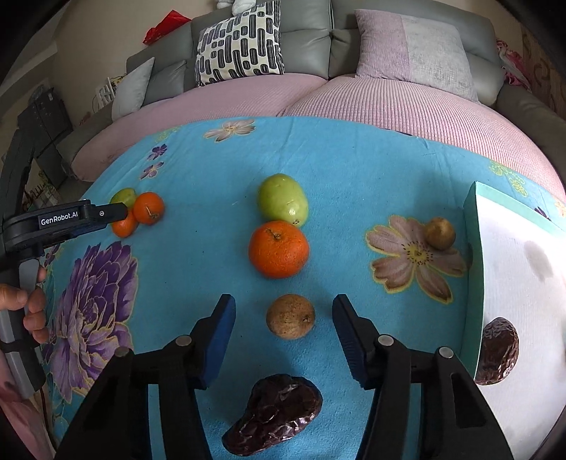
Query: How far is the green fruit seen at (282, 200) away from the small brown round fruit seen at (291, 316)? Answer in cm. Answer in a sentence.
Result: The green fruit seen at (282, 200) and the small brown round fruit seen at (291, 316) are 8.2 centimetres apart.
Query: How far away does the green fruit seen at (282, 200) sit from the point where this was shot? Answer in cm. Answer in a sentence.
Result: Seen from the camera, the green fruit seen at (282, 200) lies at a depth of 15.3 centimetres.
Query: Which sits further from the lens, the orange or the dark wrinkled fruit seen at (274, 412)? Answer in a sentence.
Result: Seen from the camera, of the dark wrinkled fruit seen at (274, 412) and the orange the further one is the orange.
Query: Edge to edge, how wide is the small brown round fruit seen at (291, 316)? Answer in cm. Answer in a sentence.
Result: A grasp on the small brown round fruit seen at (291, 316) requires a jaw opening of about 2.7 centimetres.
